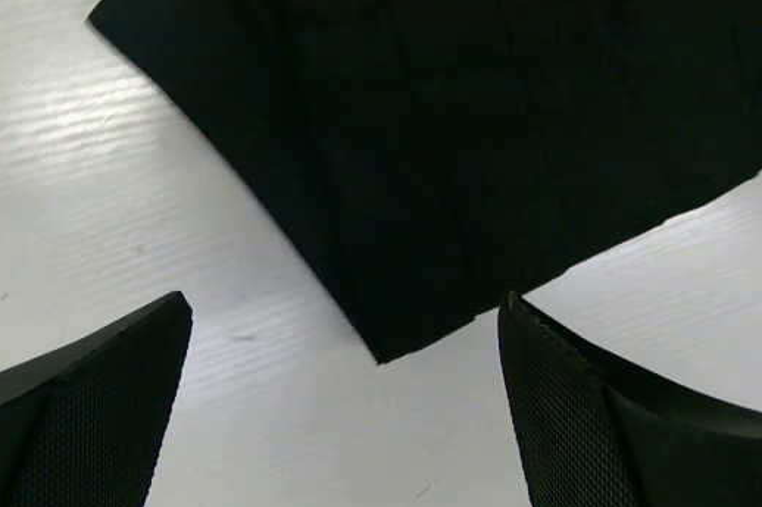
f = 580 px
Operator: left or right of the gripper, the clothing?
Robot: Right
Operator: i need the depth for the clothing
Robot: 22.5 cm
